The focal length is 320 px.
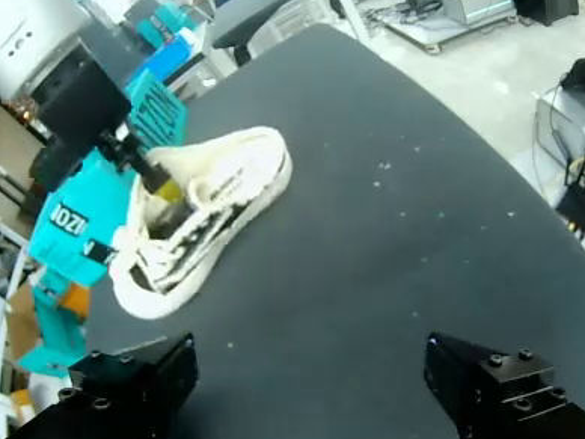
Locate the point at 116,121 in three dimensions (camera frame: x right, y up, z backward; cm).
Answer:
(-14.1, 7.9, -21.9)

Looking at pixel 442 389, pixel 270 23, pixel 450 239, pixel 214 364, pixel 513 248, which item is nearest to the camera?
pixel 442 389

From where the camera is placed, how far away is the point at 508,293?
0.195 metres

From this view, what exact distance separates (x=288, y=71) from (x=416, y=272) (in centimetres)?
47.9

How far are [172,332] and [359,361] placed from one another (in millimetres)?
237

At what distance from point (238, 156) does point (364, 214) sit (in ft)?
0.458

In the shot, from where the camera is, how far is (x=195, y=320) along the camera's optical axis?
34.6cm

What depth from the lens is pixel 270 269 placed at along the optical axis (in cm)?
32.9

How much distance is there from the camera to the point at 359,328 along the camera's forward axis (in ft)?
0.809

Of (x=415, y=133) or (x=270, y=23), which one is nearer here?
(x=415, y=133)

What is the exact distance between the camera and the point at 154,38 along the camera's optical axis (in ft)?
5.177

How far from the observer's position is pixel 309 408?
22.7cm

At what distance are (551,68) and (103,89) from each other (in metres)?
1.806

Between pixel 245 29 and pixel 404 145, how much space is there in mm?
1141

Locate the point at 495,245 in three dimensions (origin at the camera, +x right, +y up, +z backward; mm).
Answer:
(164, -20, -220)

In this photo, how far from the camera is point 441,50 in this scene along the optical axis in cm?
153.5

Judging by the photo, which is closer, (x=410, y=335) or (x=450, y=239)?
(x=410, y=335)

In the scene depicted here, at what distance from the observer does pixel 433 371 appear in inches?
3.61

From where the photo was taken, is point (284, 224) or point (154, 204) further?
point (284, 224)

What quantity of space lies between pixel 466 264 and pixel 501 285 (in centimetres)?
3.5

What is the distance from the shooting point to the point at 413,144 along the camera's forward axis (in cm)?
32.1

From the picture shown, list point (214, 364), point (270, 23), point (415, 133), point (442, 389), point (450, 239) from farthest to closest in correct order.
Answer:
point (270, 23)
point (415, 133)
point (214, 364)
point (450, 239)
point (442, 389)

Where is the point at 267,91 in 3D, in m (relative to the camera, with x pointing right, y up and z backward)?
(-0.049, 0.241, -0.567)
